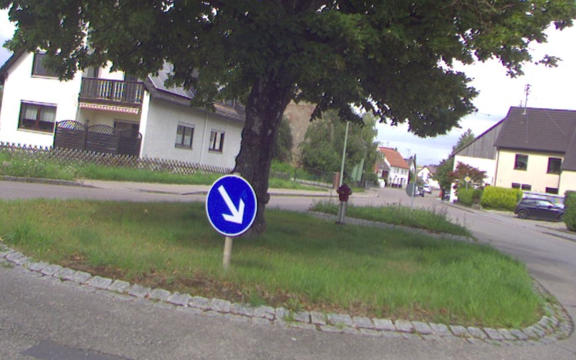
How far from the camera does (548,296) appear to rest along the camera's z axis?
8.42 metres

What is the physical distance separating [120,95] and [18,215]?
2140 cm

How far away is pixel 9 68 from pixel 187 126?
405 inches

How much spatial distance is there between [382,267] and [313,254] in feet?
3.22

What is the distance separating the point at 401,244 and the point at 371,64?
3796 millimetres

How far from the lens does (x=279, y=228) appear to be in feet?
34.7

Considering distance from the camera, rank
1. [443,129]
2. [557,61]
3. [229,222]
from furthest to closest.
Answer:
[443,129] > [557,61] > [229,222]

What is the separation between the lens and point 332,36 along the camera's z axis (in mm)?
7779

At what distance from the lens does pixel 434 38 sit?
768 cm

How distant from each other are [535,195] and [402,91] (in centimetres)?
3782

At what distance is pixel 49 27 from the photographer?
7546 millimetres

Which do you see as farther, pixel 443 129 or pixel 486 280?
pixel 443 129

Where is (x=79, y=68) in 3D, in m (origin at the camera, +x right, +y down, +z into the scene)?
(-3.66, -1.88, 9.85)

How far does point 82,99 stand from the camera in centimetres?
2915

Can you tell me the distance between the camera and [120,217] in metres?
9.60

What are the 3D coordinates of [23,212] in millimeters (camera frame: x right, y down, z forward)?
(-3936, 466, 8439)

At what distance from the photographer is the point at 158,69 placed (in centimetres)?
1106

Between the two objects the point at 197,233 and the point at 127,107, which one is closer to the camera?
the point at 197,233

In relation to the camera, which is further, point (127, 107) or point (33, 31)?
point (127, 107)

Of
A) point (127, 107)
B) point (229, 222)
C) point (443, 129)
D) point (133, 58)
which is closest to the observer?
point (229, 222)

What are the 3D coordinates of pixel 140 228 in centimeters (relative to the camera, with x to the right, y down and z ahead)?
(-219, 68, 852)

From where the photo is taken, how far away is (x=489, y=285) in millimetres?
7430

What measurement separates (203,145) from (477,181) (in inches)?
1483
